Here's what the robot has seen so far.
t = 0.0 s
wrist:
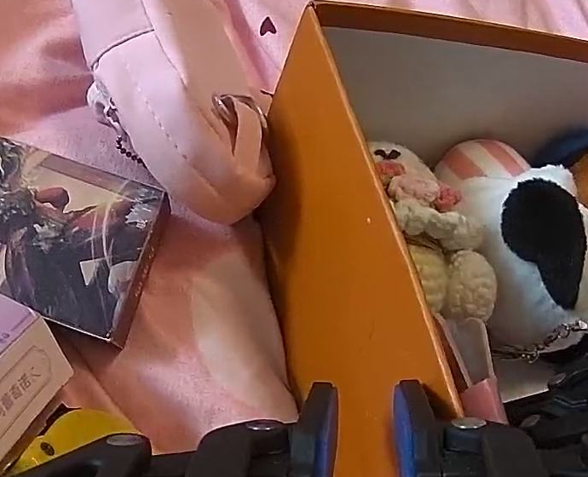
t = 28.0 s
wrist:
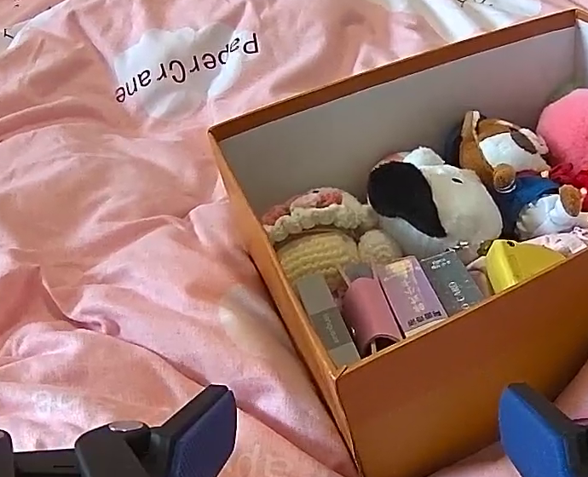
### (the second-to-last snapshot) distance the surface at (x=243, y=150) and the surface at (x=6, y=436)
about 12.8cm

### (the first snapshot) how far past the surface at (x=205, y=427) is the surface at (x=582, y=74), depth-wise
about 6.4cm

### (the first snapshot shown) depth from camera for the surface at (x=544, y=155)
about 33.8cm

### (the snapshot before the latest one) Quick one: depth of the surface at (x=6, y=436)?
about 17.0cm

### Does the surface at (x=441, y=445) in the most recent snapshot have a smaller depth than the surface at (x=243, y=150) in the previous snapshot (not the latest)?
nope

